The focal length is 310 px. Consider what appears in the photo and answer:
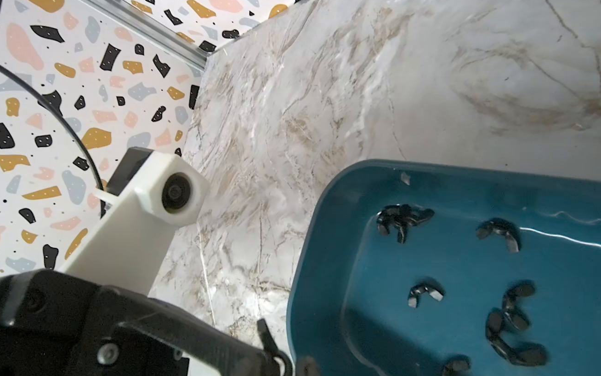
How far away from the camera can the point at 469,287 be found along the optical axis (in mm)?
226

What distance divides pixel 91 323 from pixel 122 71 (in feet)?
2.20

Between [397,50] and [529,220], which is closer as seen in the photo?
[529,220]

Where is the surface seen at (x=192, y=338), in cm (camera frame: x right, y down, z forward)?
(-3.8, 4.9, 10.4)

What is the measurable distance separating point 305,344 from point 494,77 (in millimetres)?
246

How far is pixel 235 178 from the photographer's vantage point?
48.8 cm

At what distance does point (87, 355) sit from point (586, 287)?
251 millimetres

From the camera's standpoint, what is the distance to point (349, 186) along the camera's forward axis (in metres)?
0.26

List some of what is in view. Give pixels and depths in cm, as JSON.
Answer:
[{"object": "marble table", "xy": [464, 43], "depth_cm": 28.0}, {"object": "storage box", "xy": [302, 287], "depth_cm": 25.7}]

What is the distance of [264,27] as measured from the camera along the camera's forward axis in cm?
54.7

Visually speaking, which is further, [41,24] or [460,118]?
[41,24]

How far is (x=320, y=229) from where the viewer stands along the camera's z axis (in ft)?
0.86

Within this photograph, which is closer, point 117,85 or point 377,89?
point 377,89

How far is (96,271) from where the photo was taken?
14.0 centimetres

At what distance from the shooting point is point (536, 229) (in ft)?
0.68

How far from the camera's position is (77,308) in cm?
10.8

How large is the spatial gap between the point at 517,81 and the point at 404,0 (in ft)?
0.51

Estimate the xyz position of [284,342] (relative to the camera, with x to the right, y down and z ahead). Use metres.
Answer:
(-0.019, 0.157, 0.332)
